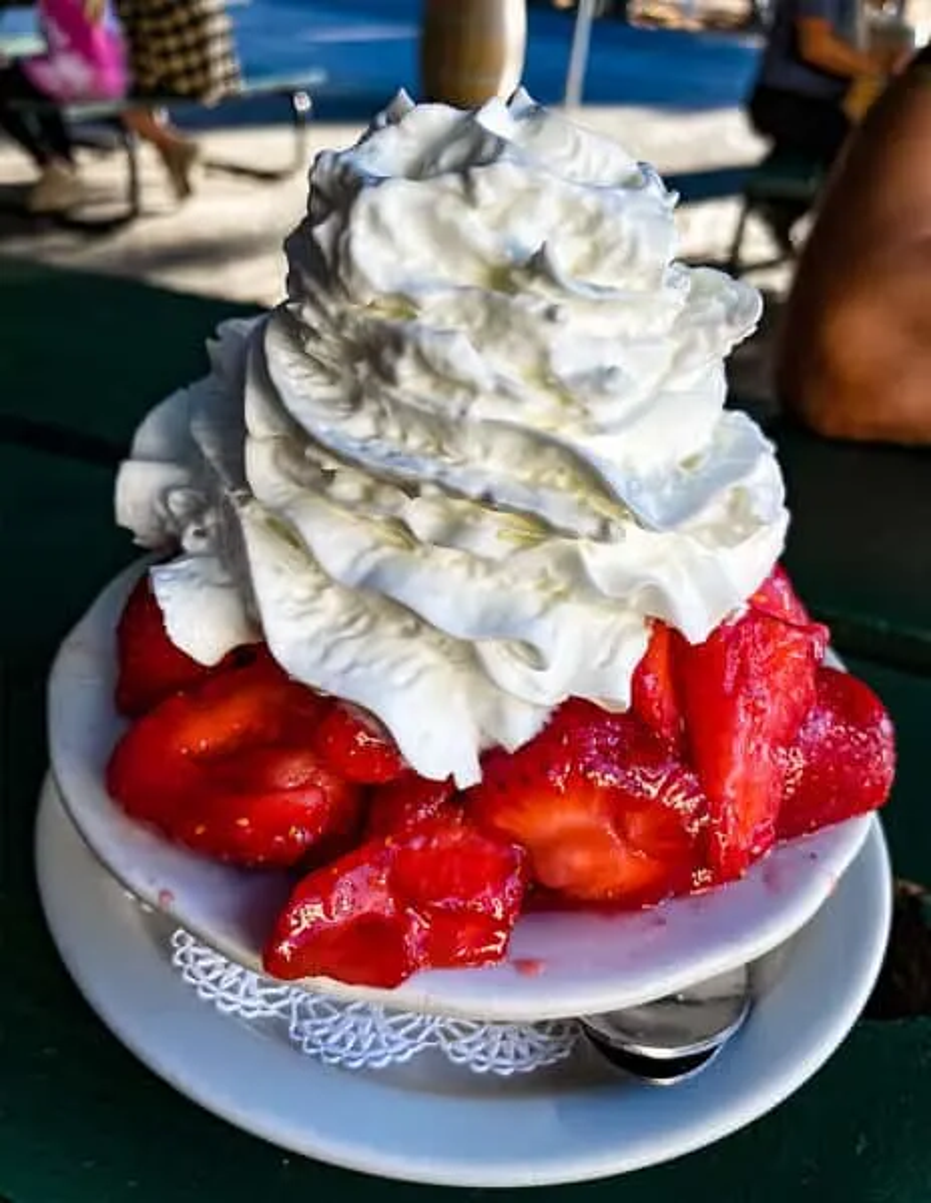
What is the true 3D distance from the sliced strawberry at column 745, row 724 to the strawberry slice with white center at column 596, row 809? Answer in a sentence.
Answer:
In the real scene, the sliced strawberry at column 745, row 724 and the strawberry slice with white center at column 596, row 809 are separated by 0.032 m, point to point.
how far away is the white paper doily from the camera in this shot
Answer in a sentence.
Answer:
The camera's distance to the white paper doily comes out to 0.414 m.
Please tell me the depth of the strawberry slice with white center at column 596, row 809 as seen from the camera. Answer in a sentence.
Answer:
From where the picture was taken, the strawberry slice with white center at column 596, row 809 is about 0.396 m away.
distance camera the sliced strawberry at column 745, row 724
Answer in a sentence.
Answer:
The photo places the sliced strawberry at column 745, row 724 at a depth of 0.407 m.
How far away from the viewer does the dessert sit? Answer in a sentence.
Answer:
From the look of it, the dessert is 0.403 m from the camera.
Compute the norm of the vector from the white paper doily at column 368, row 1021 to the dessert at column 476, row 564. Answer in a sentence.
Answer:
The Euclidean distance from the white paper doily at column 368, row 1021 to the dessert at column 476, row 564 measures 0.086 m.
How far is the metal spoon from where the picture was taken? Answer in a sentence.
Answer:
The metal spoon appears at a camera distance of 0.406 m.
